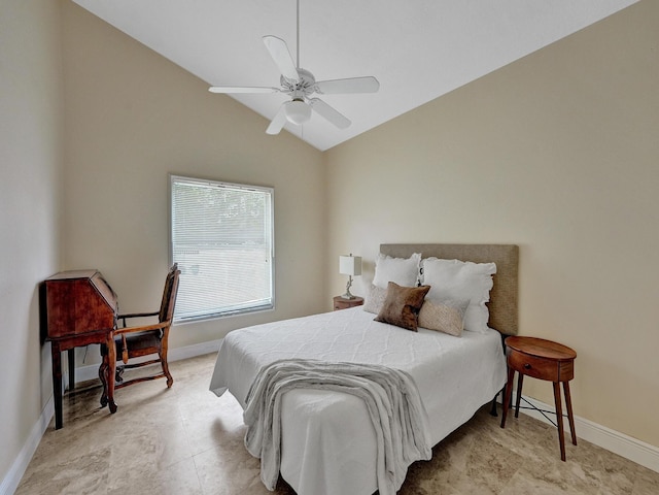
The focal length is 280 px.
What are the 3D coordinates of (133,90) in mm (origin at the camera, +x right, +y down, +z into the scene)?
(-2064, -1652, 2912)

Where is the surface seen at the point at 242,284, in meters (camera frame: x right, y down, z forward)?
(-1.17, 0.49, 3.72)

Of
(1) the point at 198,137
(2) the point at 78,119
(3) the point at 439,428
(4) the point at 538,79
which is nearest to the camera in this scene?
(3) the point at 439,428

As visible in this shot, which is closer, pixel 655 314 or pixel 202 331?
pixel 655 314

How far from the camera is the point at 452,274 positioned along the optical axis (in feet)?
8.00

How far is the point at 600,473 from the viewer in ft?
5.41

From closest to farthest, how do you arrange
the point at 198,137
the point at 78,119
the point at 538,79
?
the point at 538,79
the point at 78,119
the point at 198,137

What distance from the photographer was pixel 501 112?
2387mm

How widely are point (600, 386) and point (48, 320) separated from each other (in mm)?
3919

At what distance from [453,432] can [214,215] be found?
128 inches

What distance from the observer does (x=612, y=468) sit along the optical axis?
1.69m

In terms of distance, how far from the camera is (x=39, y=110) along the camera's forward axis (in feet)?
6.72

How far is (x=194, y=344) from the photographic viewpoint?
334cm

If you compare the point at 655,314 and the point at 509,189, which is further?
the point at 509,189

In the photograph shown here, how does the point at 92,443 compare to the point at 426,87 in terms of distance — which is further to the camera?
the point at 426,87

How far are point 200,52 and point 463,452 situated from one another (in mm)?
4191

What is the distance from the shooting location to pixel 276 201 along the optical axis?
3939 mm

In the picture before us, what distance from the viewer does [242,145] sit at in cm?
362

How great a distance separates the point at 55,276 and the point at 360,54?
3.10 metres

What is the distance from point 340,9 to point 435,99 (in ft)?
4.39

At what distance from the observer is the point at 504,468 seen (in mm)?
1679

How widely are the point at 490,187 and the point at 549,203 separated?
473 mm

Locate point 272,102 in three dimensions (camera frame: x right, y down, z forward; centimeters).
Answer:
(-70, -177, 338)
